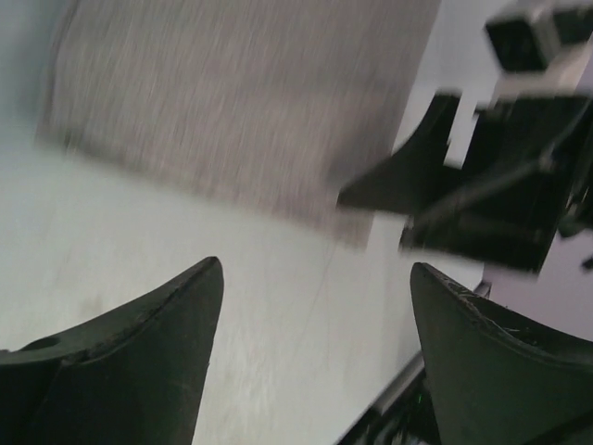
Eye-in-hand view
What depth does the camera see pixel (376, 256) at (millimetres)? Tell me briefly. The z-distance from the camera to pixel (376, 256) is 390mm.
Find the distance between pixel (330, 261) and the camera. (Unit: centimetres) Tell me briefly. Along the camera's viewing axis, pixel (330, 261) is 33.3cm out.
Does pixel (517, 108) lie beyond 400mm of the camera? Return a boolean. false
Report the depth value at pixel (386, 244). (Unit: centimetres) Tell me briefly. In camera coordinates, pixel (386, 244) has a depth of 40.1cm.
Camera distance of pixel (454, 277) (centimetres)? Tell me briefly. The distance between the lens and pixel (454, 277) is 58.2cm.
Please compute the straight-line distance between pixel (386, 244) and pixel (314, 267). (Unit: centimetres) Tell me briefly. Between pixel (386, 244) and pixel (314, 267), the distance is 11.4cm.
